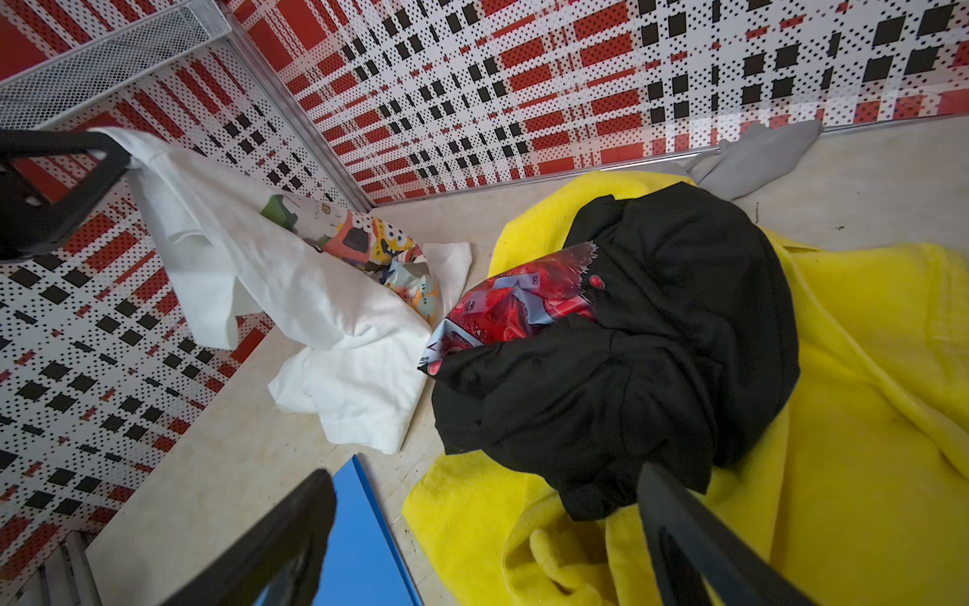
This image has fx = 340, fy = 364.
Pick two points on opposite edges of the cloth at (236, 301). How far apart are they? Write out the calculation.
Real size ≈ 14.2 cm
Edges: (199, 344), (296, 235)
Size in pixels = √((296 - 199)² + (344 - 235)²) = 146 px
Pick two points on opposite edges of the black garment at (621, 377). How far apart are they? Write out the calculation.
Real size ≈ 21.5 cm
Edges: (533, 473), (758, 229)
Size in pixels = √((758 - 533)² + (473 - 229)²) = 332 px
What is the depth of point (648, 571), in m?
0.169
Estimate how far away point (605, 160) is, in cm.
57.5
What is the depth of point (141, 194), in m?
0.265
